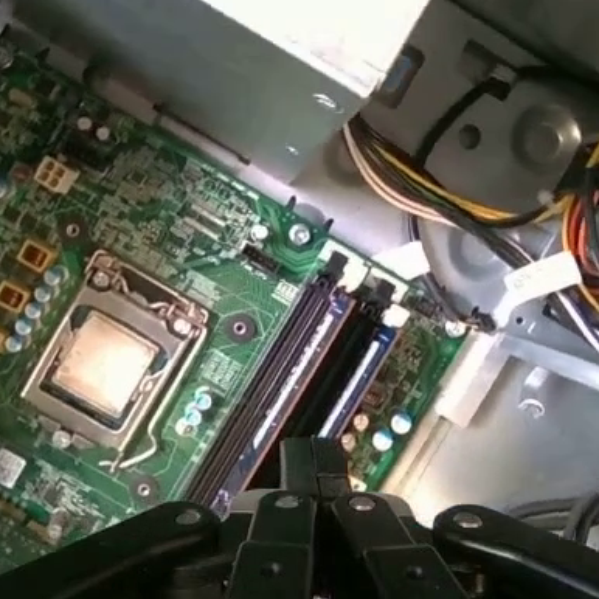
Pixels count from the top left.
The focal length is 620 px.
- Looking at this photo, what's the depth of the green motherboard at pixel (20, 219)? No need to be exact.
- 23 cm
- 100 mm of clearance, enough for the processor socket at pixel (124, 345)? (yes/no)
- Yes
